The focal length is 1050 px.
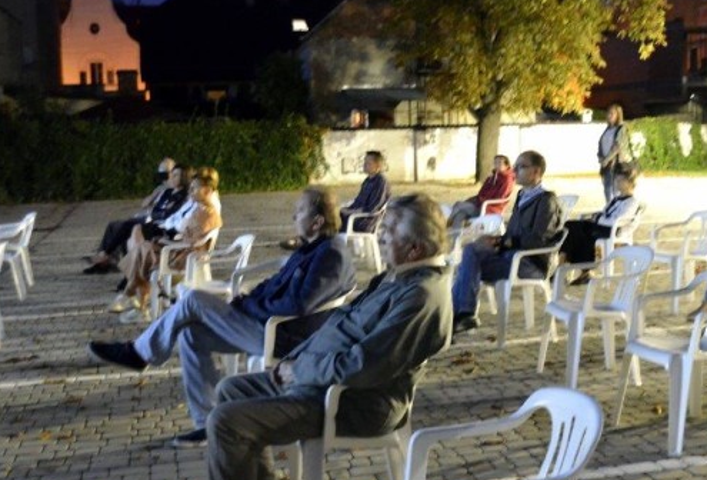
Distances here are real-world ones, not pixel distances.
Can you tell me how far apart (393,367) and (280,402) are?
1.50ft

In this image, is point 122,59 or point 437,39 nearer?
point 437,39

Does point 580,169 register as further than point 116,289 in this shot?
Yes

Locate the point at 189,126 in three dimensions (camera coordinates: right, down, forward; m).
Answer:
(-3.84, -2.66, 24.94)

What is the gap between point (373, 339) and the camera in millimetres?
3987

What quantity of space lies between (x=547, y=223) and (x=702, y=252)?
2.25m

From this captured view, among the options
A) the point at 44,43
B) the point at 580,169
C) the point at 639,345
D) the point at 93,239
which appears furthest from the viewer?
the point at 44,43

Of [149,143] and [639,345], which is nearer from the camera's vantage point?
[639,345]

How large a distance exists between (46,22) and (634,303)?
135 ft

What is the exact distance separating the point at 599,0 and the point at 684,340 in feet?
57.1

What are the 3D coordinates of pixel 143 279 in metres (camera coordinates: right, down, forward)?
(-1.83, 0.34, 9.34)

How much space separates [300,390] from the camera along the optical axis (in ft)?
13.7

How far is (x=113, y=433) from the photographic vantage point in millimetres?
6012

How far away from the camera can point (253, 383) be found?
457 cm

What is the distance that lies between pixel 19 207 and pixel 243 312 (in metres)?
18.6

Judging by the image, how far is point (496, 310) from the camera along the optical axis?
8554 millimetres

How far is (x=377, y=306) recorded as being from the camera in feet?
13.7

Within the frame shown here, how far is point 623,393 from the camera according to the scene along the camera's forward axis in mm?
5689

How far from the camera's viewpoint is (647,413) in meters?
5.97

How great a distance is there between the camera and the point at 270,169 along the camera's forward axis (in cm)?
2538

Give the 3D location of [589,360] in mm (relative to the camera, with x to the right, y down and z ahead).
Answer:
(1651, 846, 7303)

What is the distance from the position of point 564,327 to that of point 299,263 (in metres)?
3.68

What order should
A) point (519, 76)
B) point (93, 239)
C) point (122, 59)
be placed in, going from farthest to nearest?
point (122, 59), point (519, 76), point (93, 239)
